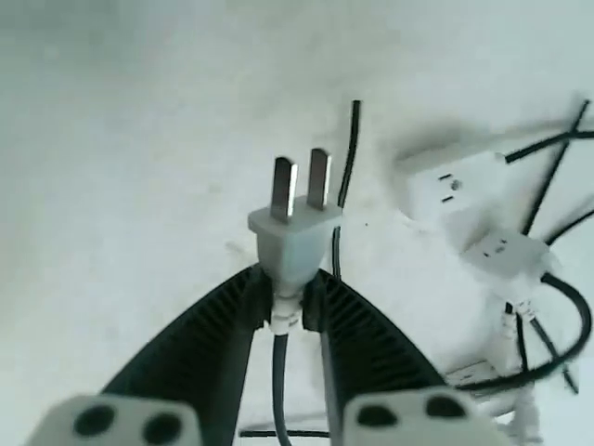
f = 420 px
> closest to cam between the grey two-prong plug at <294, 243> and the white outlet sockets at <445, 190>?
the grey two-prong plug
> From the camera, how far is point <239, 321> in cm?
approximately 10.6 centimetres
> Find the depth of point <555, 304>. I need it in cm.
approximately 28.8 centimetres
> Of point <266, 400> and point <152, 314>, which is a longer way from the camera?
point <266, 400>
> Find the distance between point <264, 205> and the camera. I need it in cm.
approximately 20.6 centimetres
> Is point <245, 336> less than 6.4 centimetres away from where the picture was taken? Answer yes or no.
no
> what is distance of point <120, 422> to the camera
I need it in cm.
approximately 7.1 centimetres
